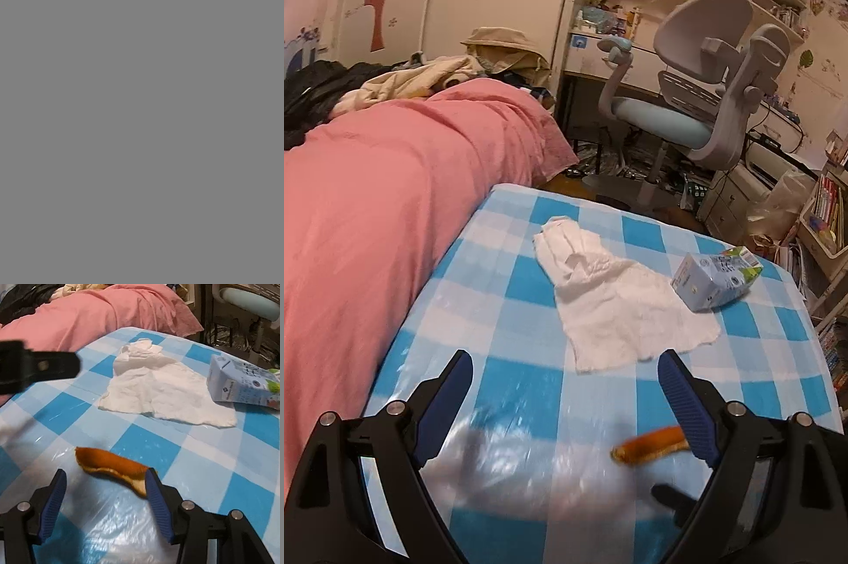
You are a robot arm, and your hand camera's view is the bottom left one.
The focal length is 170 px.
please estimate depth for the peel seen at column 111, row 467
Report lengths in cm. The peel seen at column 111, row 467 sits about 13.5 centimeters away.
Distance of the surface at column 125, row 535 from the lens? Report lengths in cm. Estimated at 10.9 centimeters.
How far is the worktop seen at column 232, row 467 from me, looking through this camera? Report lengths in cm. It's 14.4 centimeters away.
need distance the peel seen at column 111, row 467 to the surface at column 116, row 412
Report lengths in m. 0.074 meters or so.
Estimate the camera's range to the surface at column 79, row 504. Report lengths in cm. Roughly 12.4 centimeters.
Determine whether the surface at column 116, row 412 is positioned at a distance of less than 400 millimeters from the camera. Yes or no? yes
